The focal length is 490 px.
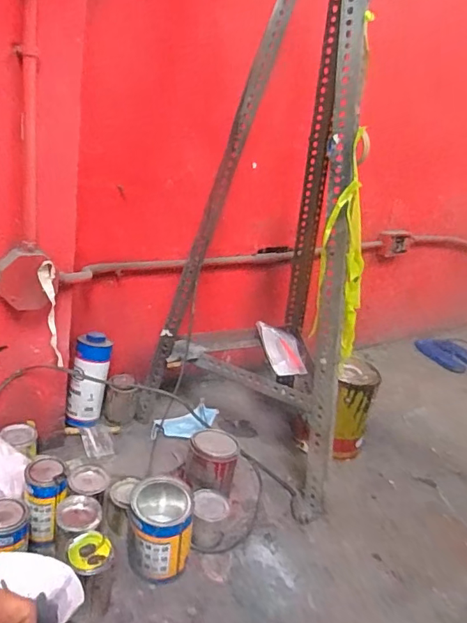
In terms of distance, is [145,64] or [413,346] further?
[413,346]

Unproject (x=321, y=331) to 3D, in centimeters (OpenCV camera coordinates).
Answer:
(15.9, 3.4, 95.3)

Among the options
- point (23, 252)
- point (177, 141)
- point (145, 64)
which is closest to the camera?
point (23, 252)

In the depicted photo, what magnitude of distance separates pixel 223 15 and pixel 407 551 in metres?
1.11

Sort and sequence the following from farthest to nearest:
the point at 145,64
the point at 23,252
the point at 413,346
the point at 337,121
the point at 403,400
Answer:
the point at 413,346 → the point at 403,400 → the point at 145,64 → the point at 337,121 → the point at 23,252

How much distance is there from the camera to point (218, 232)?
1230 mm

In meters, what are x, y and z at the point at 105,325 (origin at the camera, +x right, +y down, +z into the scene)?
(-0.317, 0.030, 1.148)

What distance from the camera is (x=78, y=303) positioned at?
1.03 metres

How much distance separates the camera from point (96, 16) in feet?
2.75

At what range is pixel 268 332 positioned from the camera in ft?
4.05

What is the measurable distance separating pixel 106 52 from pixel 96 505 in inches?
32.20

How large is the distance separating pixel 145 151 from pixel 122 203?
0.12 meters

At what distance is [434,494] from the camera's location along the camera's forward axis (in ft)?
3.70

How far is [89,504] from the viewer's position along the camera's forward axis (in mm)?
781

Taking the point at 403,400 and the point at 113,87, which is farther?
the point at 403,400

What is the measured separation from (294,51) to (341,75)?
30.6cm

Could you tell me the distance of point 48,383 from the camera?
93.9 cm

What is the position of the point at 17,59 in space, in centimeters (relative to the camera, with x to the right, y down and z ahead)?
(-33.4, -38.9, 69.2)

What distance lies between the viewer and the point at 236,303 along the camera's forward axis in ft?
4.36

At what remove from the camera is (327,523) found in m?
0.98

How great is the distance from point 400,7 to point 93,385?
1.18m

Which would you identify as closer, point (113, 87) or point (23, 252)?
point (23, 252)

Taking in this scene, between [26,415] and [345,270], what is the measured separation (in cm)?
67.2
